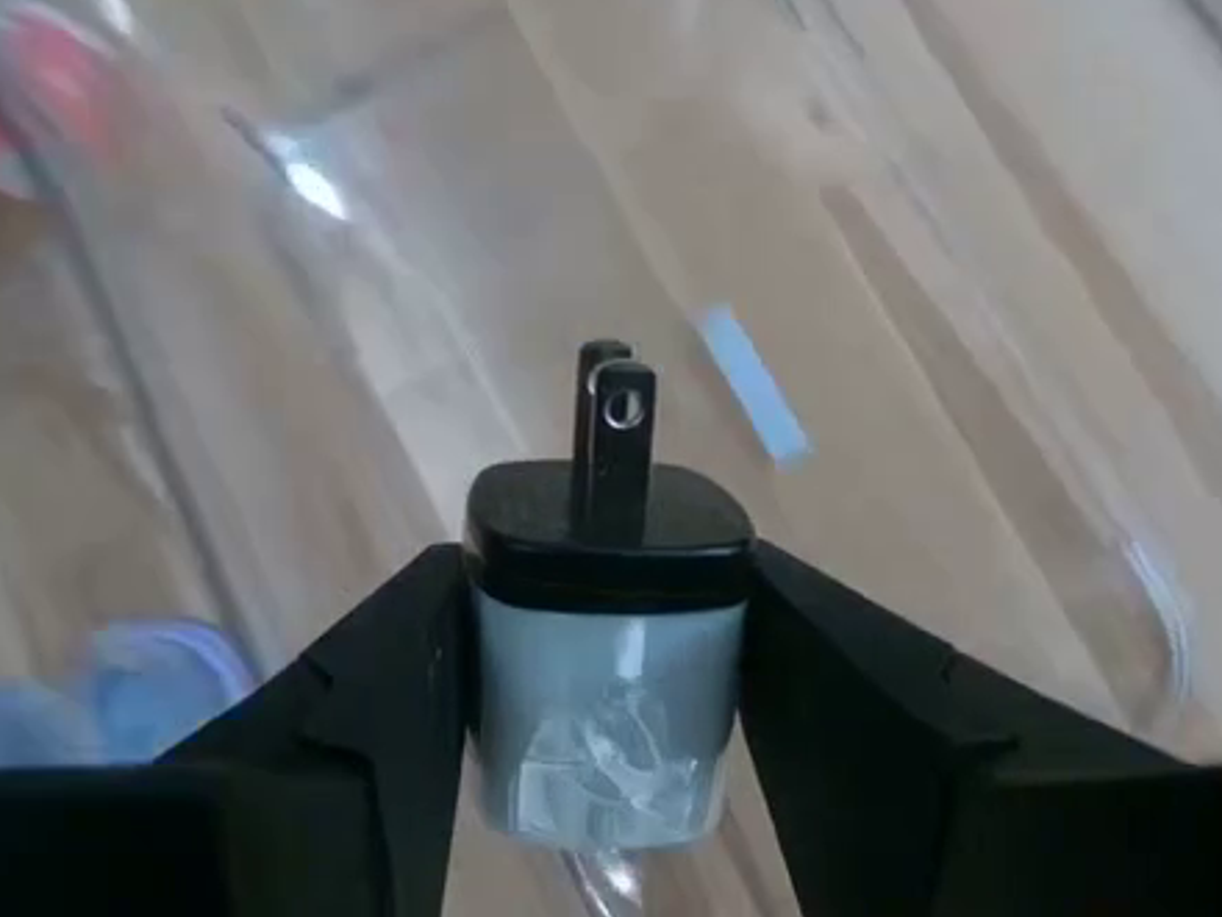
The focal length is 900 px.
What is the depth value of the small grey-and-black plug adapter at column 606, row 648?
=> Around 3.5 in
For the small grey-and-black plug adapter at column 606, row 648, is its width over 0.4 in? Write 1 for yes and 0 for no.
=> 1
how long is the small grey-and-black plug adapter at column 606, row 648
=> Around 2.1 in
